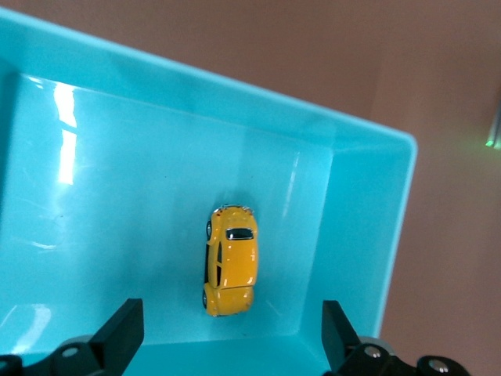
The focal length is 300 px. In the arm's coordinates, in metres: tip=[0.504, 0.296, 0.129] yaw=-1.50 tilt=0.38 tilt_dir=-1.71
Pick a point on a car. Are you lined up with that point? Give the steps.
Car: pixel (232, 252)
Where the gripper would land: (194, 243)
Gap right in the picture ≈ 0.024 m
Gap up in the picture ≈ 0.000 m
Picture right, in the arm's axes = (cos(yaw), sin(yaw)) = (cos(-1.50), sin(-1.50)) = (0.071, -0.997)
Picture up, in the arm's axes = (-sin(yaw), cos(yaw)) = (0.997, 0.071)
Move = gap right × picture right + gap up × picture up = 0.024 × (0.071, -0.997) + 0.000 × (0.997, 0.071) = (0.002, -0.024) m
Goal = tip + move = (0.504, 0.296) + (0.002, -0.024) = (0.506, 0.272) m
Distance to move = √(0.002² + (-0.024)²) = 0.024 m
Lined up (within 0.02 m)? 0.024 ≥ 0.02, so no
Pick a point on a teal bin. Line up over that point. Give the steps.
Teal bin: pixel (126, 142)
Where the gripper would land: (194, 243)
Gap right in the picture ≈ -0.048 m
Gap up in the picture ≈ 0.089 m
Picture right, in the arm's axes = (cos(yaw), sin(yaw)) = (cos(-1.50), sin(-1.50)) = (0.071, -0.997)
Picture up, in the arm's axes = (-sin(yaw), cos(yaw)) = (0.997, 0.071)
Move = gap right × picture right + gap up × picture up = -0.048 × (0.071, -0.997) + 0.089 × (0.997, 0.071) = (0.085, 0.054) m
Goal = tip + move = (0.504, 0.296) + (0.085, 0.054) = (0.589, 0.350) m
Distance to move = √(0.085² + 0.054²) = 0.101 m
Lined up to begin with (within 0.02 m)? 0.101 ≥ 0.02, so no
